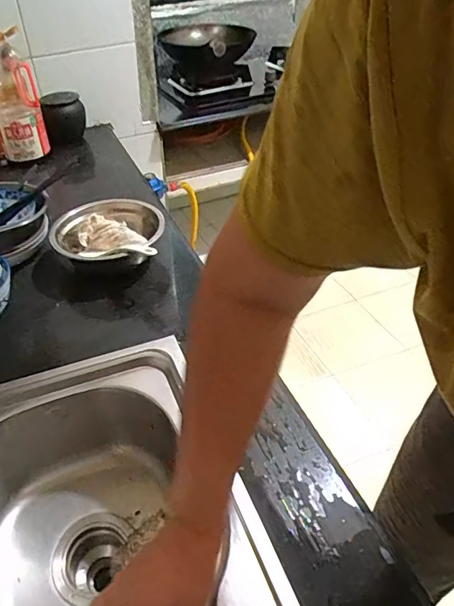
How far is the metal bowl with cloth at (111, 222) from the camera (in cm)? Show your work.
Edge pixels: (52, 225), (163, 232)
True span ≈ 19.1 cm
Span in the image = √((163 - 52)² + (232 - 225)²) = 111 px
Focal length ≈ 460 px
Depth = focal length · true span / span in the image = 460 · 19.1 / 111 = 79.2 cm
